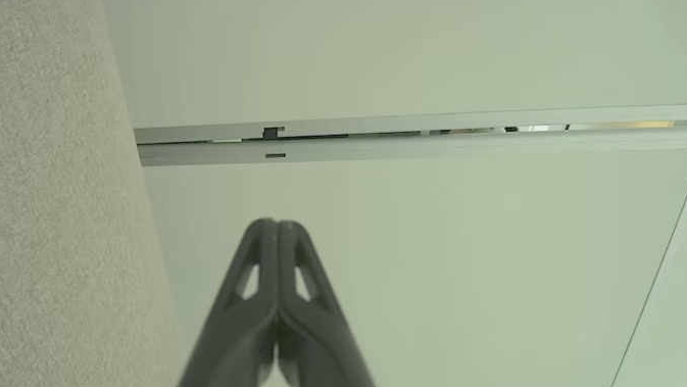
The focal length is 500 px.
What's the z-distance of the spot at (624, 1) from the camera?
78 cm
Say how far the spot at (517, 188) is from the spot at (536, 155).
7 cm
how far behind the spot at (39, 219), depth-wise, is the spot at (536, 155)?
65 cm
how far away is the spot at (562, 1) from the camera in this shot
78 cm
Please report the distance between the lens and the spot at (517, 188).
94 cm
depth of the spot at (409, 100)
84 cm
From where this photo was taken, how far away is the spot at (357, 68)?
81 cm
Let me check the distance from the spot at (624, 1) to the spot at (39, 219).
83 cm
